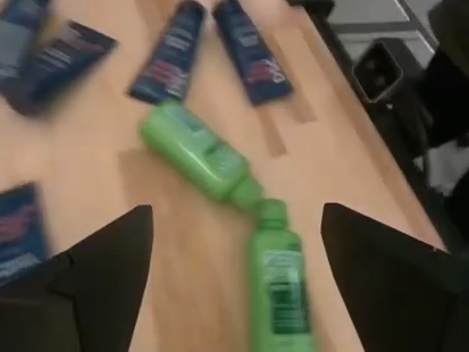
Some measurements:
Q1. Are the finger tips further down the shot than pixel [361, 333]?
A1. no

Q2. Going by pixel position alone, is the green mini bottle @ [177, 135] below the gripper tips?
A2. no

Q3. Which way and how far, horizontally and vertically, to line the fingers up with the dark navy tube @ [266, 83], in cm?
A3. 3.9 cm to the right, 0.1 cm up

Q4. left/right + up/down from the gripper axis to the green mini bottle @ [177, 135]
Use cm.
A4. 3.3 cm to the left, 2.2 cm down

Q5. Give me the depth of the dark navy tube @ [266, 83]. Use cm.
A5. 32.4 cm

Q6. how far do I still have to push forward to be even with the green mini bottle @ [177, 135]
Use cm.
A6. 15.1 cm

